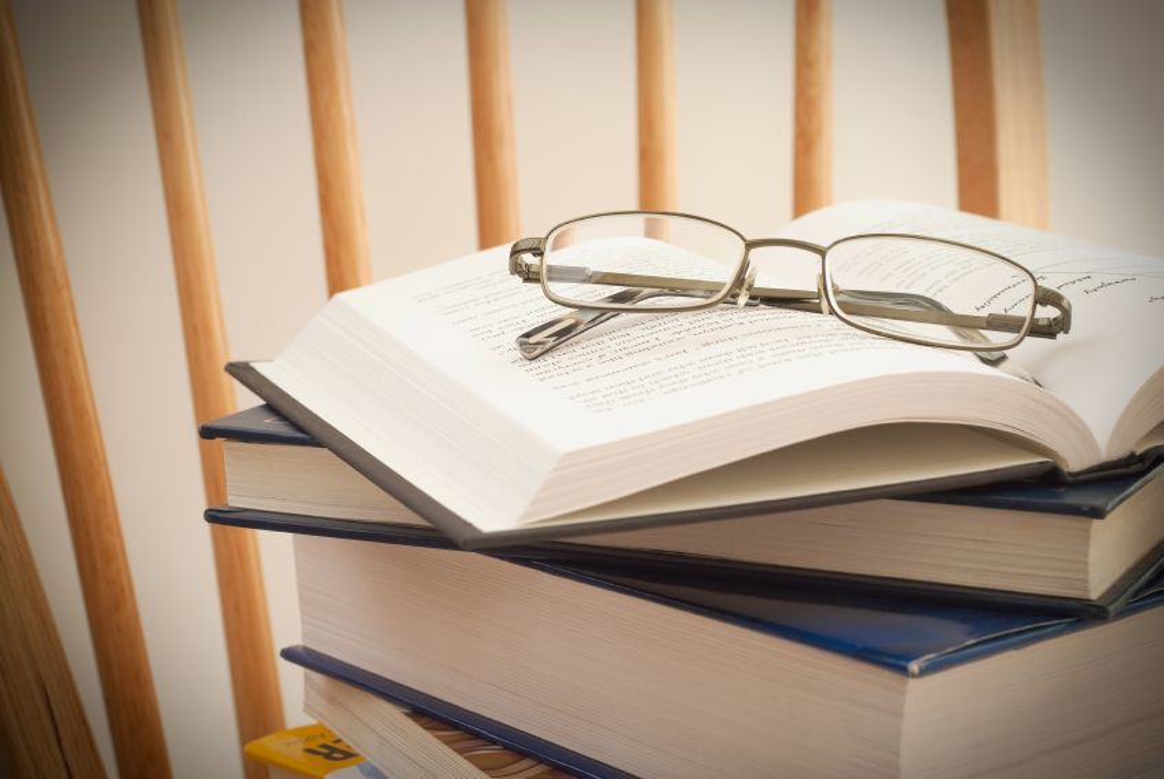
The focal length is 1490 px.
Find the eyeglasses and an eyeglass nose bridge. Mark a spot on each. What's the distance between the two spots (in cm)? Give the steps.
Eyeglasses: at (770, 278), depth ≈ 38.6 cm
Eyeglass nose bridge: at (778, 243), depth ≈ 36.2 cm
Difference in the image plane ≈ 0.7 cm
Depth difference = 38.6 - 36.2 = 2.4 cm
Distance = sqrt(difference in the image plane^2 + depth difference^2) = sqrt(0.7^2 + 2.4^2) = 2.5 cm
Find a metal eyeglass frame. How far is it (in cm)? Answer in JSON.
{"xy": [773, 297], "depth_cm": 35.4}
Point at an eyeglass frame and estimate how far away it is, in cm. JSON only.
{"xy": [801, 301], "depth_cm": 35.4}
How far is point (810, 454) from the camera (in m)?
0.30
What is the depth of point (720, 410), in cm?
28.1
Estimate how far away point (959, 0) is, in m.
0.47
